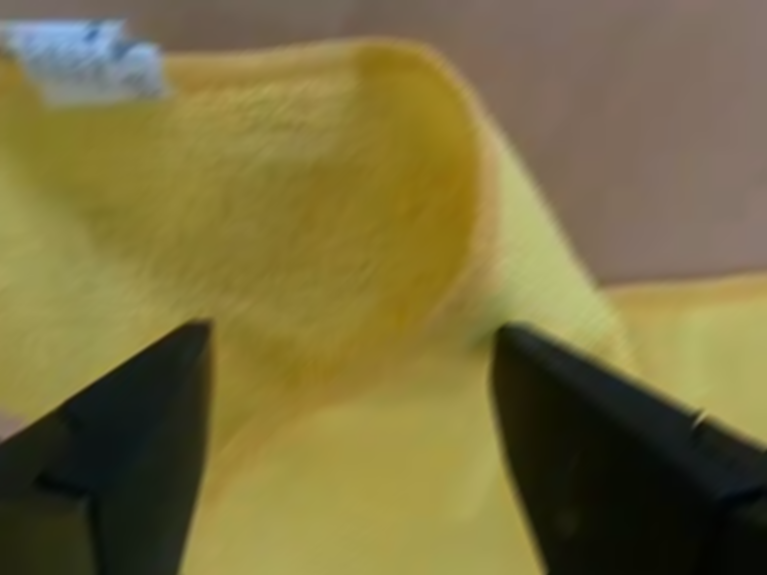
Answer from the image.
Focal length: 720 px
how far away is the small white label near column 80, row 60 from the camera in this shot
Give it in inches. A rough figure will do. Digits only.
4
